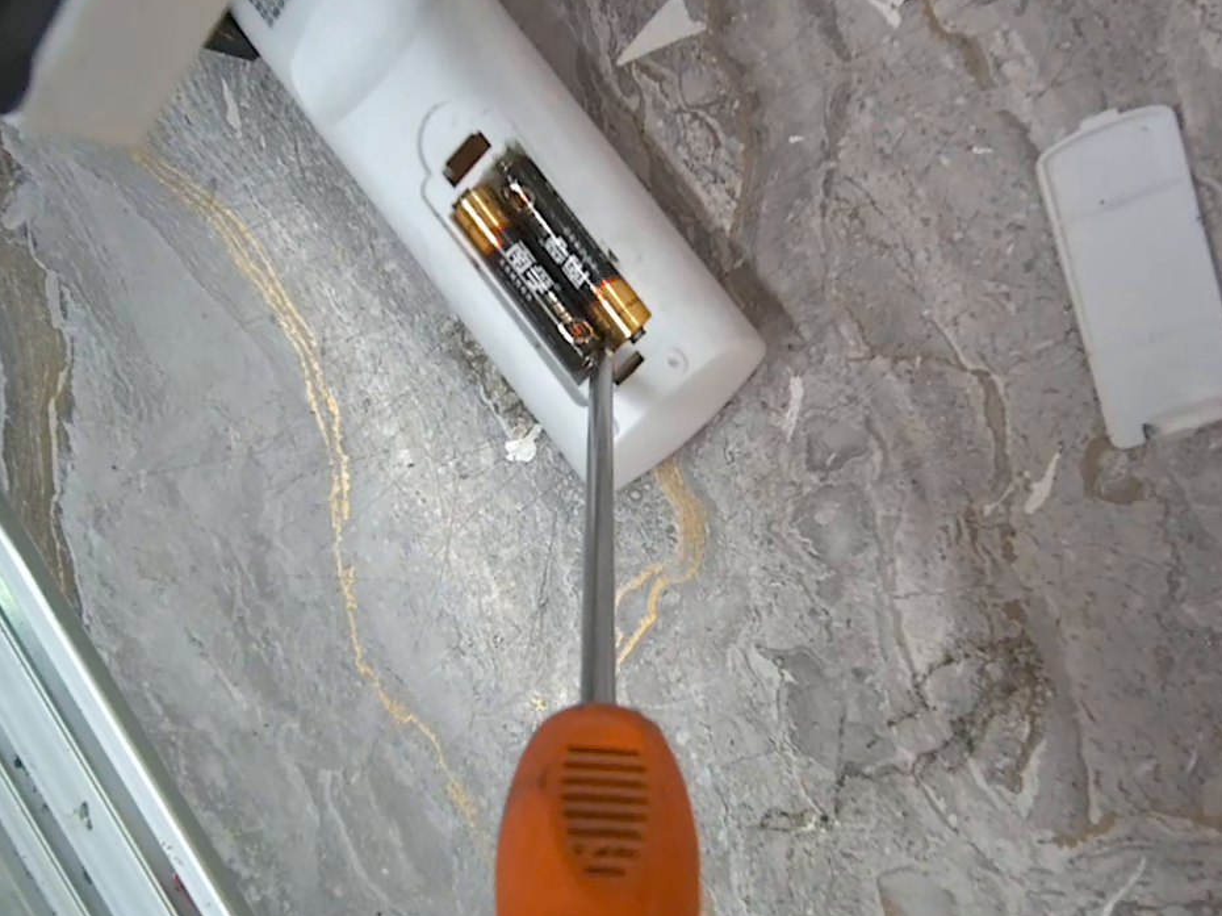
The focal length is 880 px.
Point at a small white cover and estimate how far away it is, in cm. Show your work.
Location: (1118, 179)
Edges: (1099, 115), (1183, 430)
Apparent span = sqrt((1183 - 1099)**2 + (430 - 115)**2) = 326 px
Physical span ~ 6.1 cm
Distance = focal length * physical span / apparent span = 880 * 6.1 / 326 = 16.5 cm
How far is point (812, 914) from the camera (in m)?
0.21
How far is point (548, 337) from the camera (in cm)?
19.3
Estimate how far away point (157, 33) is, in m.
0.12
